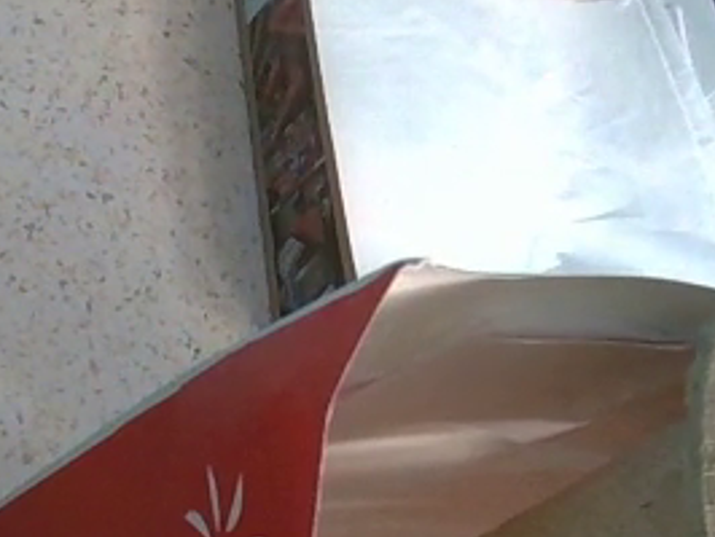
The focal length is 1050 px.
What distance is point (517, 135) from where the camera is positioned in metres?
0.491

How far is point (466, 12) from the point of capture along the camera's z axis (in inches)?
20.03

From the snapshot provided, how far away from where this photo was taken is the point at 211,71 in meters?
0.458

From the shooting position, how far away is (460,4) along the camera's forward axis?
50.8 cm

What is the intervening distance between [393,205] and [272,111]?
65 millimetres

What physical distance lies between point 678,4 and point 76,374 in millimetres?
361

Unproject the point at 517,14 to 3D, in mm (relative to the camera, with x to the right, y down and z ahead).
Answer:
(74, -121, 531)

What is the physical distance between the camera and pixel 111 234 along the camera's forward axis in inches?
15.55

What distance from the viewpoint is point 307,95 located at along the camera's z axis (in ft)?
1.392

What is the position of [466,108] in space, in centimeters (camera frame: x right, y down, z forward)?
(4.5, -7.0, 47.9)

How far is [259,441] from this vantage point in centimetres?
10.0

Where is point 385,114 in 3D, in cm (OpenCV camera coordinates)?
(1.0, -6.4, 44.9)

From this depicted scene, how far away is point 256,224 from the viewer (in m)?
0.439

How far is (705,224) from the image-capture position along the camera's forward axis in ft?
1.666
